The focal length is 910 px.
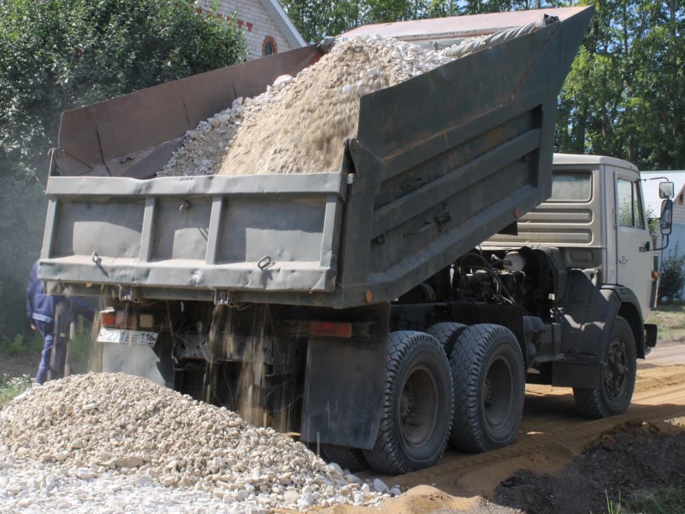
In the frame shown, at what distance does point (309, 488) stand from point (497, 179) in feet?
10.6

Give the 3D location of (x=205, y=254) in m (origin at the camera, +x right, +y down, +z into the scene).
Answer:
(-0.91, -0.02, 6.04)

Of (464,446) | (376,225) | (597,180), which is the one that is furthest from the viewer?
(597,180)

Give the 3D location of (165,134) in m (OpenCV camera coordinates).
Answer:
(-1.47, -1.02, 7.54)

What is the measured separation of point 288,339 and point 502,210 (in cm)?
226

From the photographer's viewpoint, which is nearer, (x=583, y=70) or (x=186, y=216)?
(x=186, y=216)

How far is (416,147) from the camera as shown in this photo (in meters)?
6.37

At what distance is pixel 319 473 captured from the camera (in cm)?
591

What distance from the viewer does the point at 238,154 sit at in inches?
277

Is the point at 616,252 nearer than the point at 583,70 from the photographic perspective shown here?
Yes

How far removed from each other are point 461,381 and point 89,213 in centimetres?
311

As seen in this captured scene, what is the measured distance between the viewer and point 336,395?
6.31 meters

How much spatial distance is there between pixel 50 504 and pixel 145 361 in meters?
2.07

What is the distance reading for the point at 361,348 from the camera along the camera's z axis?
20.6ft

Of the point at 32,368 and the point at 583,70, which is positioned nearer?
the point at 32,368

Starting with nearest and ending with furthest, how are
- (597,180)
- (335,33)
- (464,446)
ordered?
(464,446)
(597,180)
(335,33)

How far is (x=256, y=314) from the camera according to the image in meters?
6.45

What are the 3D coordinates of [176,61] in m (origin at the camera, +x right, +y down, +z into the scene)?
(-2.24, -2.65, 12.25)

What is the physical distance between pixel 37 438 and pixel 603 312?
5.58 m

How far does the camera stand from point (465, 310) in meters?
7.90

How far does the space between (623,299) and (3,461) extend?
6233 millimetres

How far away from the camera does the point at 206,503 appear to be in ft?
17.0

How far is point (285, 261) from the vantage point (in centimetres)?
576
